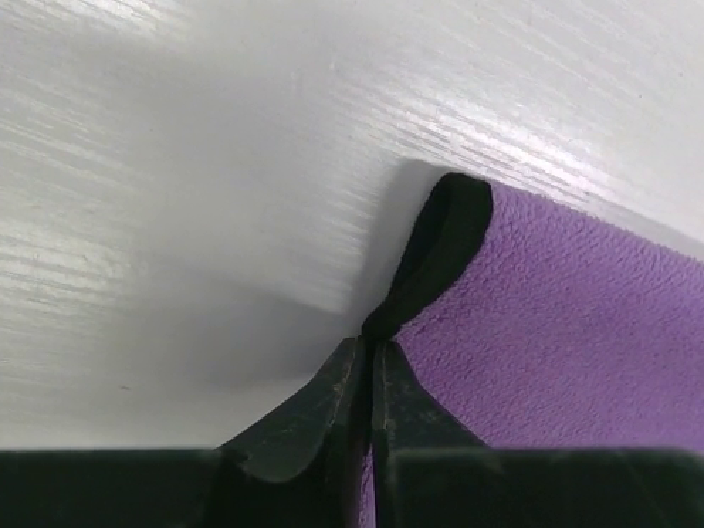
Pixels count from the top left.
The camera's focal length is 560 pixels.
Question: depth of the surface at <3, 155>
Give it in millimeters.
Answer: 117

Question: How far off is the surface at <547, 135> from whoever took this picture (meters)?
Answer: 0.142

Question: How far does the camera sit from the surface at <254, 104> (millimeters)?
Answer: 124

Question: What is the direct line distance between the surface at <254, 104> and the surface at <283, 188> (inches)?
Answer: 0.8

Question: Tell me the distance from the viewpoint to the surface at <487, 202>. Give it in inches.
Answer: 5.5

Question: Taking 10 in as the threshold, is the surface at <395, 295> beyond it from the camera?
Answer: No.

